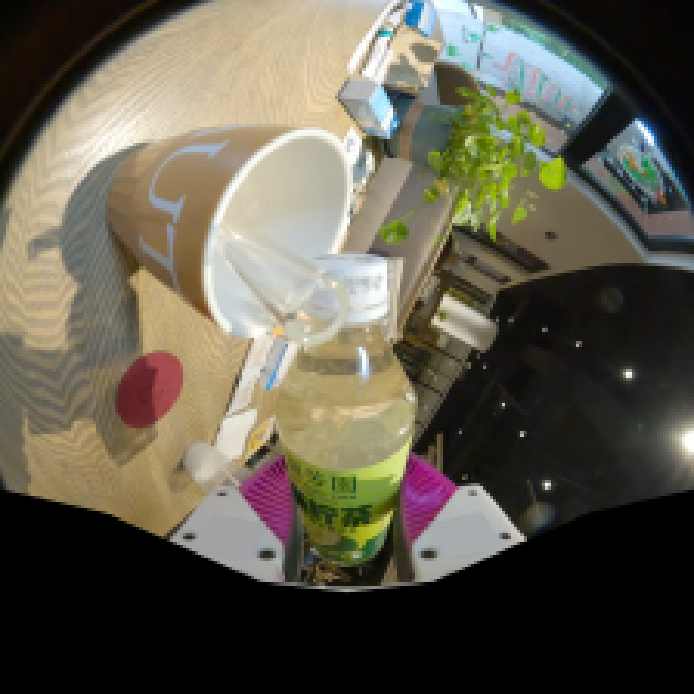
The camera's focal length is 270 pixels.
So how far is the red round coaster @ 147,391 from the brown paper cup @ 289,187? 22.5 cm
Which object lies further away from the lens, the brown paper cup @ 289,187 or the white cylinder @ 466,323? the white cylinder
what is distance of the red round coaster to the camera 20.4 cm
